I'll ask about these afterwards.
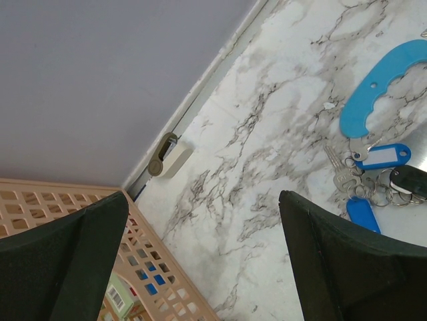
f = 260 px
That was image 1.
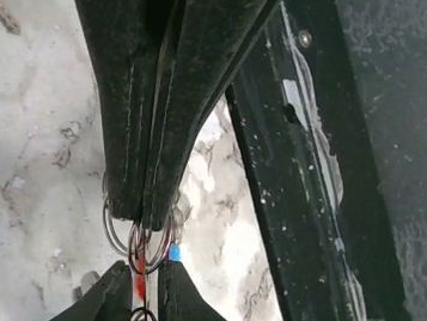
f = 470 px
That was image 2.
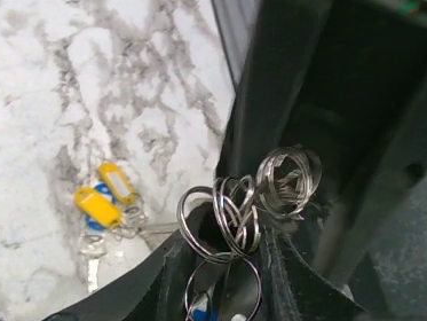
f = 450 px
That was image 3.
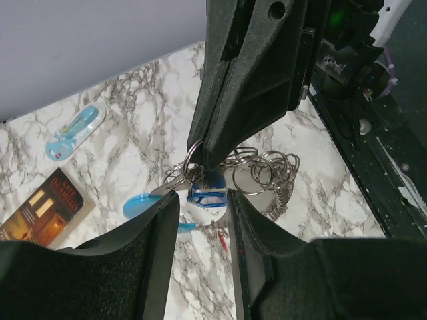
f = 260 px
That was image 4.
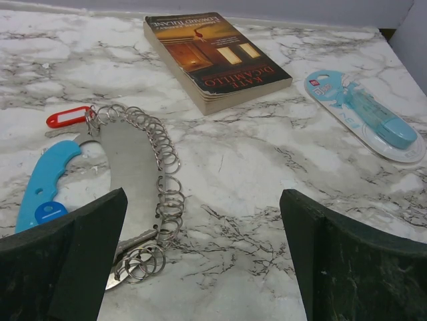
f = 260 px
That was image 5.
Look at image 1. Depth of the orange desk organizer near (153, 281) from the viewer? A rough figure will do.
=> 306 millimetres
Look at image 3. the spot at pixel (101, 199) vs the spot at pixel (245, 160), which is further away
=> The spot at pixel (101, 199)
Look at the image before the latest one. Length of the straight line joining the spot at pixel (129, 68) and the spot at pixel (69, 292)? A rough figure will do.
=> 710 millimetres
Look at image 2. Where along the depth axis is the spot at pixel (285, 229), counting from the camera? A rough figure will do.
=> 346 millimetres
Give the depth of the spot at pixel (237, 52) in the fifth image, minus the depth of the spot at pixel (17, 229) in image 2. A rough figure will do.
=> 117 millimetres
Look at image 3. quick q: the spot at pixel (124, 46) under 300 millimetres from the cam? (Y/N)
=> N
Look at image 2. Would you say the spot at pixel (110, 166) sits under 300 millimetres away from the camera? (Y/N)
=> Y
